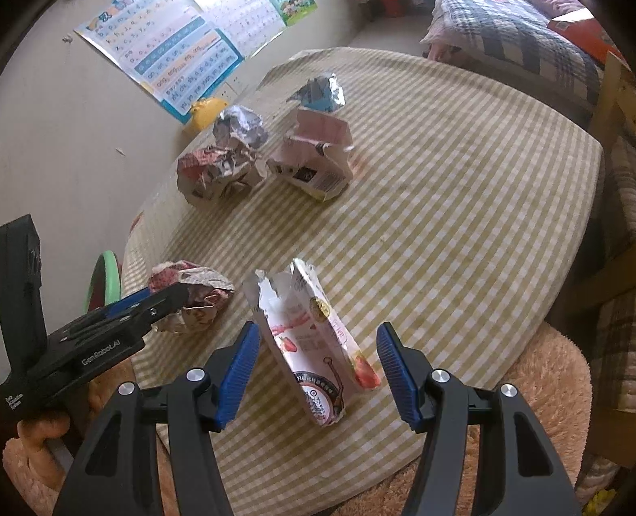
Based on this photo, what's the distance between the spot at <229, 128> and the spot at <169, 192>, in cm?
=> About 18 cm.
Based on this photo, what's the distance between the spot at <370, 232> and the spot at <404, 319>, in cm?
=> About 7 cm.
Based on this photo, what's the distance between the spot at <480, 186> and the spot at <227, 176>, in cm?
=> About 22 cm.
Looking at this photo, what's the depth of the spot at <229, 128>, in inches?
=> About 10 in.
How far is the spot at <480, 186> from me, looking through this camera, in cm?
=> About 15 cm.
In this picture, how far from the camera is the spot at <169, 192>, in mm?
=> About 345 mm.
